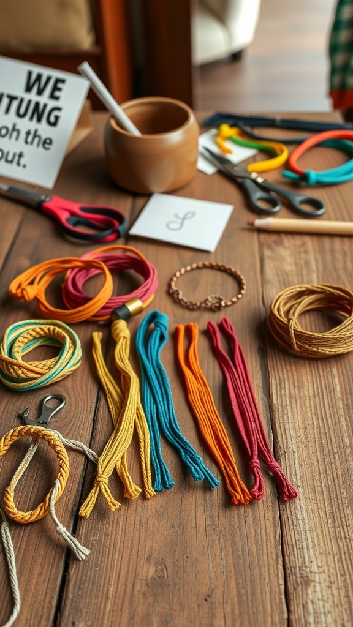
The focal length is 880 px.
**Does the camera see the spot at pixel (178, 525) from a shorter distance than the pink thread coil at (112, 265)? Reply YES or NO.**
YES

**Does the camera see the white note card at (183, 221) from a shorter distance than the orange thread bundle at (209, 414)? Reply YES or NO.**
NO

**Does the camera see the spot at pixel (54, 521) from a shorter distance than the copper beaded bracelet? Reply YES or NO.**
YES

**i need the depth for the spot at pixel (252, 299)**
I'd estimate 82.0 centimeters.

**How far are the spot at pixel (178, 525) and the copper beaded bracelet at (212, 297) from each other?**
Close to 23.8 centimeters.

**From the camera, how far is the spot at pixel (141, 239)?**
I'd say 89.3 centimeters.

